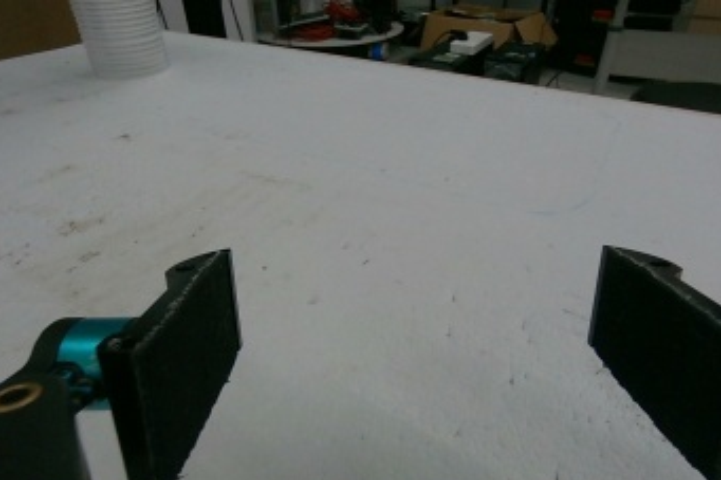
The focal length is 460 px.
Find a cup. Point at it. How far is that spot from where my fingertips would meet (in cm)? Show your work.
Where the fingertips would meet: at (401, 279), depth: about 11.2 cm
Cup: at (117, 24), depth: about 40.1 cm
Forward = object depth - fingertip depth = 40.1 - 11.2 = 28.9 cm
Right of the fingertips: about -22.7 cm
Down from the fingertips: about -20.8 cm
Total distance = sqrt(forward^2 + right^2 + down^2) = sqrt(28.9^2 + (-22.7)^2 + (-20.8)^2) = 42.2 cm
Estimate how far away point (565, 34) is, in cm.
242.6
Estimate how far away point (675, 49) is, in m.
1.504
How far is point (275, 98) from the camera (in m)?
0.380
